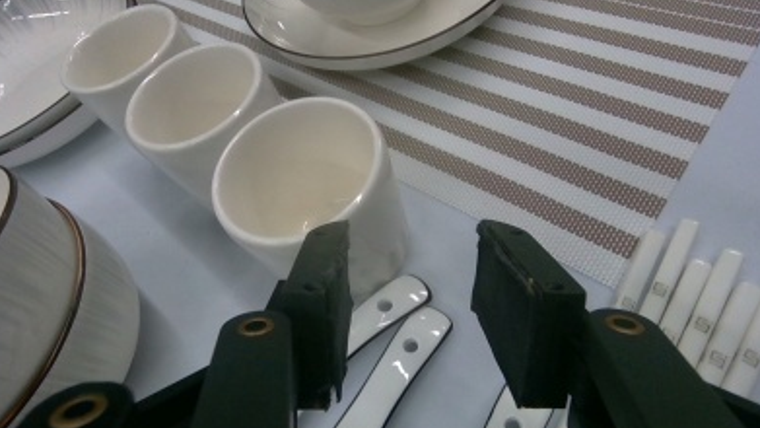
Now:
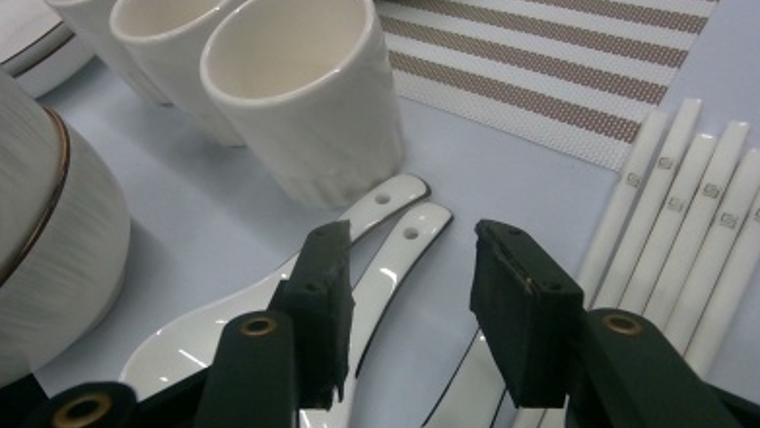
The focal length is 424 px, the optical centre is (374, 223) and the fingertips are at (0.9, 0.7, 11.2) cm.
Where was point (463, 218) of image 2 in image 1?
[462, 328]
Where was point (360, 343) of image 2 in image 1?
out of view
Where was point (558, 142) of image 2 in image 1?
[558, 251]
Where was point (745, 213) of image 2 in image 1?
[734, 352]
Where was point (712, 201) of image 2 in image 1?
[702, 336]
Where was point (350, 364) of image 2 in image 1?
out of view
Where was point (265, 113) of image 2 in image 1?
[268, 251]
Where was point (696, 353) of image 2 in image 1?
out of view
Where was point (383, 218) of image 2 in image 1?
[385, 327]
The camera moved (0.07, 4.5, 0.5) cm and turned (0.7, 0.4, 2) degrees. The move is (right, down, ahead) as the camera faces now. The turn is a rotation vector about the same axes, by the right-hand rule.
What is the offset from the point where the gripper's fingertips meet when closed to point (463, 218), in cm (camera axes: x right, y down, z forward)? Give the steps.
In image 1: (462, 328)
Lens distortion: small
Corrected for the turn = (462, 328) rotated by (-0.7, -0.4, -2) degrees = (463, 330)
Disparity in y = 330 - 218 = 112 px
Pixels from centre = 330 - 223 = 107 px
Depth = (focal length · move down - pixels from centre · move ahead) / disparity = (424 · 4.5 - 107 · 0.5) / 112 = (1908 - 53.5) / 112 = 1854.5 / 112 = 16.6 cm
Right of the camera = (x - centre x) · depth / focal length = (463 - 374) · 16.6 / 424 = 3.5 cm
Down from the camera = (y - centre y) · depth / focal length = (218 - 223) · 16.6 / 424 = -0.2 cm
From the fingertips = (right, down, depth) - fingertips = (3.5, -0.2, 16.6) - (0.9, 0.7, 11.2) = (2.6, -0.9, 5.4) cm
Between the fingers? no
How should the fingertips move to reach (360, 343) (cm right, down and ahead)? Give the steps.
In image 1: out of view, so can't triangulate
Estimated depth ≈ 14.0 cm
Right of the camera = (x - centre x) · depth / focal length = (360 - 374) · 14.0 / 424 = -0.5 cm
Down from the camera = (y - centre y) · depth / focal length = (343 - 223) · 14.0 / 424 = 4.0 cm
From the fingertips = (right, down, depth) - fingertips = (-0.5, 4.0, 14.0) - (0.9, 0.7, 11.2) = (-1.4, 3.3, 2.8) cm
Between the fingers? no
